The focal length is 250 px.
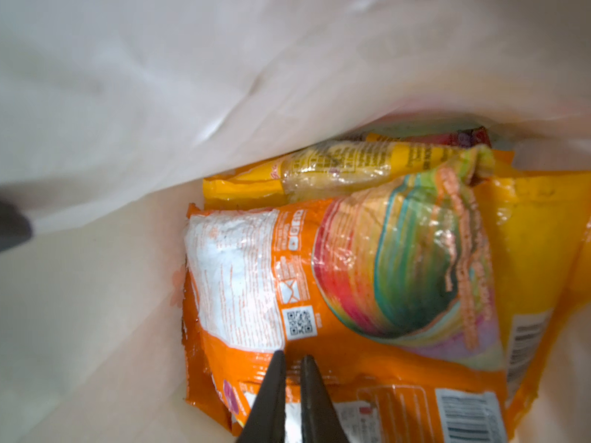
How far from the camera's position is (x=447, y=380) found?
0.083 meters

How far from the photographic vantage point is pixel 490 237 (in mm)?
82

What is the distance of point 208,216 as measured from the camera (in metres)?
0.117

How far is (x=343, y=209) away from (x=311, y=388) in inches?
2.21

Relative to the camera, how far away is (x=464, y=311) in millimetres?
80

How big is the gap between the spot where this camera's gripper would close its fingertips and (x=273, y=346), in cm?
1.0

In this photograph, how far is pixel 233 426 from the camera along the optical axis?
148 mm

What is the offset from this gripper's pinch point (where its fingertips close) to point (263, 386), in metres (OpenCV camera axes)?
(-0.008, -0.005, -0.020)

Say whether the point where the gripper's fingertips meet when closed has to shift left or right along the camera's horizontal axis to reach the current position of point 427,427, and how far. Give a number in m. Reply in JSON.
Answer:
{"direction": "right", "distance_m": 0.045}

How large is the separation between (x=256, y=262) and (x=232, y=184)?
41 millimetres

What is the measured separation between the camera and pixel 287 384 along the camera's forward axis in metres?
0.091

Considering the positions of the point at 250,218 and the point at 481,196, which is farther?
the point at 250,218

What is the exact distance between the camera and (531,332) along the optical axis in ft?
0.288

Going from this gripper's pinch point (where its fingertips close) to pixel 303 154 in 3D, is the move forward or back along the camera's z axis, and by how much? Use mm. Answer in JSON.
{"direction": "forward", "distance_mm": 21}

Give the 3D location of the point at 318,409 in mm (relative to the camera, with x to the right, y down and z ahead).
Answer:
(6, 46, 65)

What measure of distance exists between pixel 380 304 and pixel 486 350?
0.035 metres

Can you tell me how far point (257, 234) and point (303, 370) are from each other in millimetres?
50

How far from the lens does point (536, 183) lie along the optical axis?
0.076 meters

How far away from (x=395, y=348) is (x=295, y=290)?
0.041 metres

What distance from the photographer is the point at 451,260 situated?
79 millimetres

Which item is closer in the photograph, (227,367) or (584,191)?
(584,191)

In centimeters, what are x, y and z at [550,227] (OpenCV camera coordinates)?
(8.1, 0.2, 7.9)

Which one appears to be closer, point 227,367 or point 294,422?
point 294,422

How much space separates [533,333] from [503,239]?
0.036m

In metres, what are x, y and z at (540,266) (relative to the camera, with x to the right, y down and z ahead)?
(0.081, 0.014, 0.082)
